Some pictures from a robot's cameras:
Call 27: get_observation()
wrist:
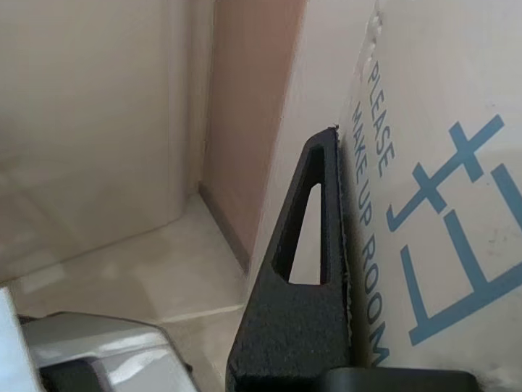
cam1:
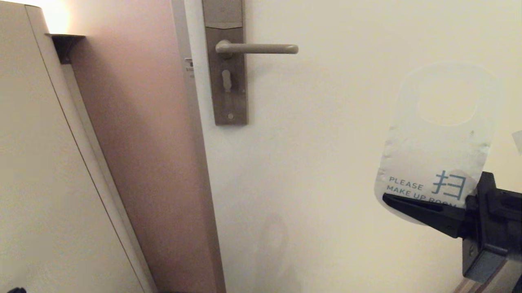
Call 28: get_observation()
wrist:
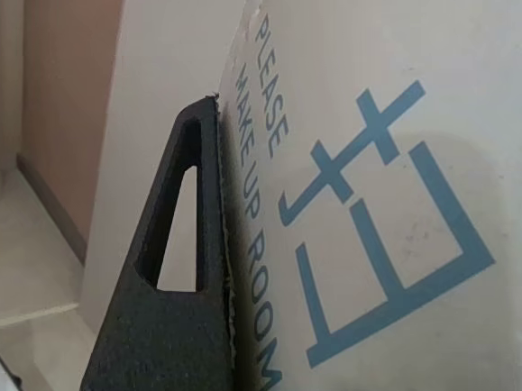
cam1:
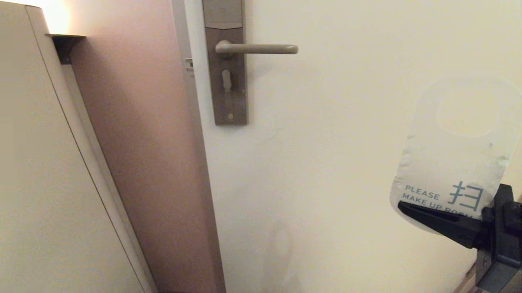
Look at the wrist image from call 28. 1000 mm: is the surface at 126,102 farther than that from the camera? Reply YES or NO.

NO

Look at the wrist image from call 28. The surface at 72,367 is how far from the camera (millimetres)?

927 mm

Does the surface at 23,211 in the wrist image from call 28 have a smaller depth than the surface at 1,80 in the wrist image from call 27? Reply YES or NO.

NO

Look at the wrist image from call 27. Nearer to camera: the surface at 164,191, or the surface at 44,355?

The surface at 44,355

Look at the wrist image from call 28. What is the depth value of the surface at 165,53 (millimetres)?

516 mm

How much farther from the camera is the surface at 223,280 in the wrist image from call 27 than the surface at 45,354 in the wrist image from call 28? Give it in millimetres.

139 mm

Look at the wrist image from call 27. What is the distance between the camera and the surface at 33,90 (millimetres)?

750 mm

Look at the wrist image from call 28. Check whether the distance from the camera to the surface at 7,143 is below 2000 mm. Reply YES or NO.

YES

